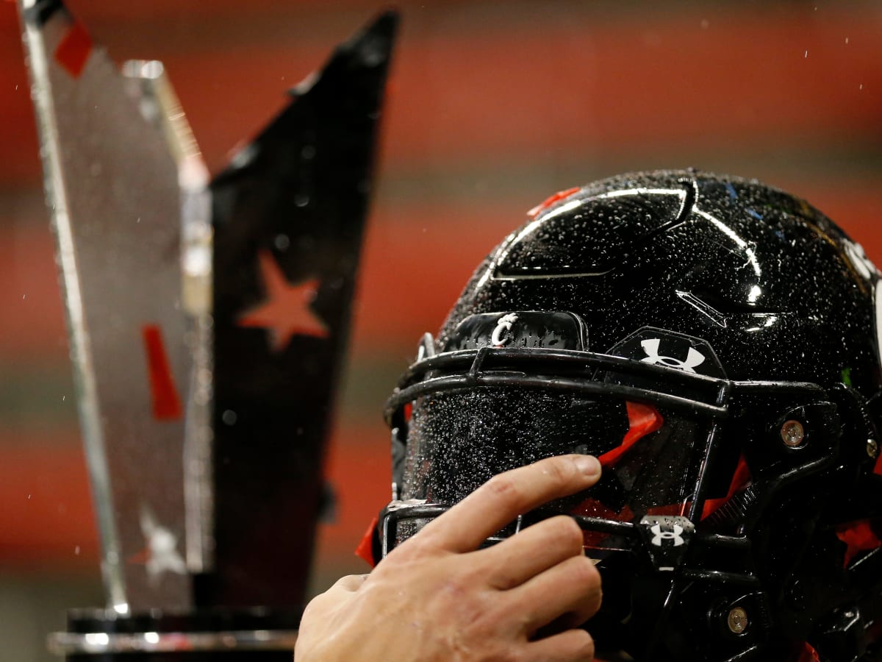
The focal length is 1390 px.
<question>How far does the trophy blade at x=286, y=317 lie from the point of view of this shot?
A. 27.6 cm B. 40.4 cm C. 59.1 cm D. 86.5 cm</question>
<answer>D.</answer>
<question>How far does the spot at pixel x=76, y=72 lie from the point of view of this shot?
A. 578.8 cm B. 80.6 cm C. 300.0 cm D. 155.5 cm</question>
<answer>B.</answer>
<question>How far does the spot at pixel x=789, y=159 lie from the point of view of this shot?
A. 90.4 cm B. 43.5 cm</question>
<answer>A.</answer>
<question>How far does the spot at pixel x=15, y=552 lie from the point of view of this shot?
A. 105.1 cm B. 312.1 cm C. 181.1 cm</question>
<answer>A.</answer>
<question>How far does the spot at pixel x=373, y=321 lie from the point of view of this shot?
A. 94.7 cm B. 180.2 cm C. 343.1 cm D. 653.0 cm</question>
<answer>A.</answer>
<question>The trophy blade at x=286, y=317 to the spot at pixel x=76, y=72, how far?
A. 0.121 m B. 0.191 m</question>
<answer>B.</answer>
